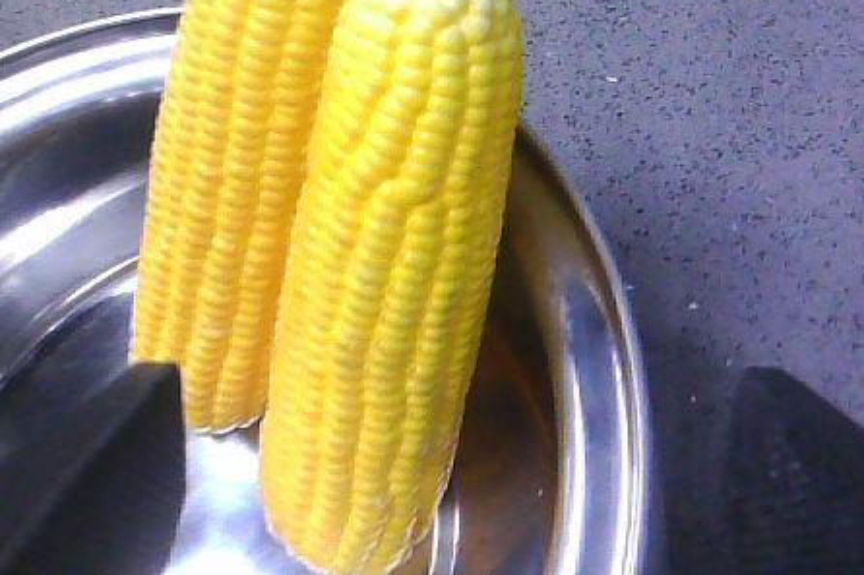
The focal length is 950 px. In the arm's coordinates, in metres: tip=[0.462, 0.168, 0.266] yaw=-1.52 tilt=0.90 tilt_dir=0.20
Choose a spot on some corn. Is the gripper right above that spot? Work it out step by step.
Corn: pixel (394, 244)
Where the gripper would land: (536, 547)
Offset right in the image ≈ -0.024 m
Offset up in the image ≈ 0.054 m
Image right, in the arm's axes = (cos(yaw), sin(yaw)) = (cos(-1.52), sin(-1.52)) = (0.051, -0.999)
Image up, in the arm's axes = (-sin(yaw), cos(yaw)) = (0.999, 0.051)
Move = offset right * image right + offset up * image up = -0.024 * (0.051, -0.999) + 0.054 * (0.999, 0.051) = (0.053, 0.027) m
Goal = tip + move = (0.462, 0.168) + (0.053, 0.027) = (0.515, 0.195) m
Length of the move = sqrt(0.053^2 + 0.027^2) = 0.059 m
Lined up (within 0.02 m)? 0.059 >= 0.02, so no
